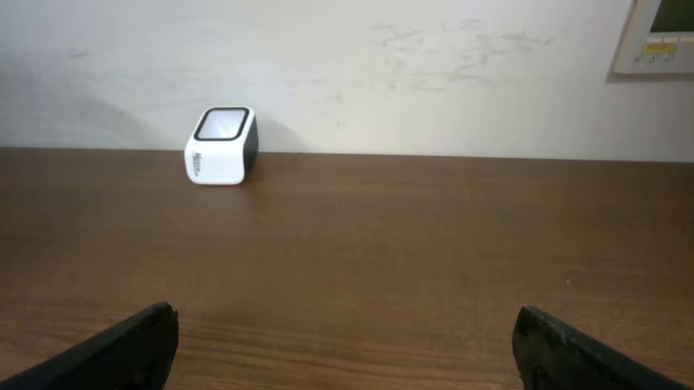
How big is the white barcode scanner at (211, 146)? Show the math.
True size ≈ 10.9 cm
Edges: (187, 146), (258, 146)
Size in pixels = 258 - 187 = 71 px
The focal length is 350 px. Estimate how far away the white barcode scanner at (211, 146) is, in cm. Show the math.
Depth = focal length * true size / size in pixels = 350 * 10.9 / 71 = 53.7 cm
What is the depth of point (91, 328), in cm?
30.5
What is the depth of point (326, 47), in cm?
55.1
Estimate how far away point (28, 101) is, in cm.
65.9
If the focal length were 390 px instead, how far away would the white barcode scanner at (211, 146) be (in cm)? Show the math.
Depth = focal length * true size / size in pixels = 390 * 10.9 / 71 = 59.9 cm
